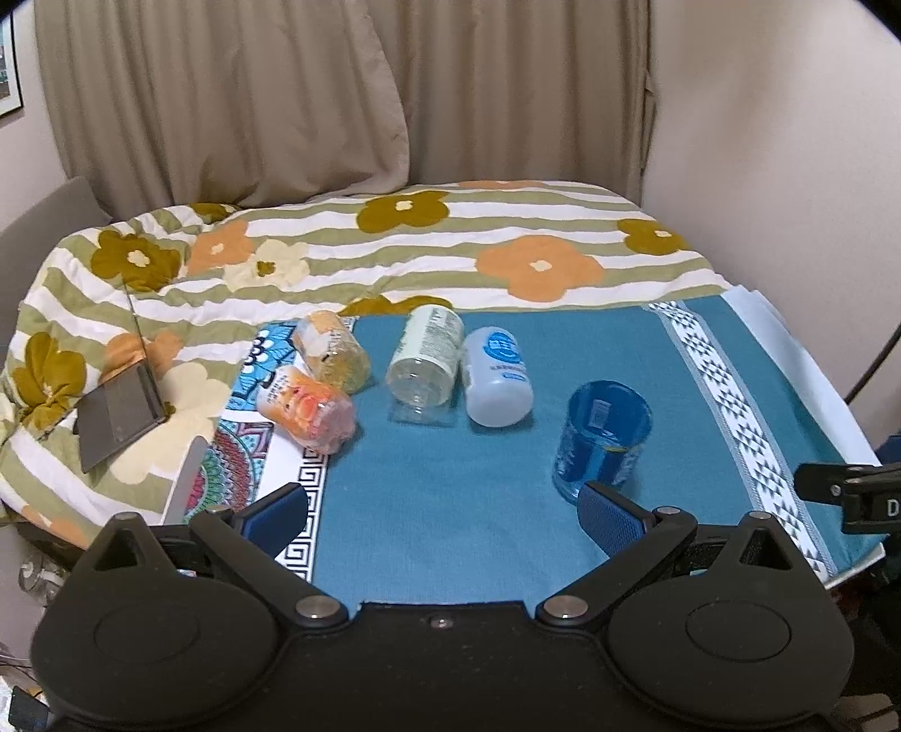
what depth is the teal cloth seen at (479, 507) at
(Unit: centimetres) 32.8 centimetres
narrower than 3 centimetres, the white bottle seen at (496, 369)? No
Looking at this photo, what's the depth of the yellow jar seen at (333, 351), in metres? 0.396 metres
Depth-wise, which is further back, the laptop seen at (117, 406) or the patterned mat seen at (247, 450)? The laptop
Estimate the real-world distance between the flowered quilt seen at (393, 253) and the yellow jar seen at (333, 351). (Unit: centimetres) 65.1 centimetres
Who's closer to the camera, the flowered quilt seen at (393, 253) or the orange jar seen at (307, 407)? The orange jar
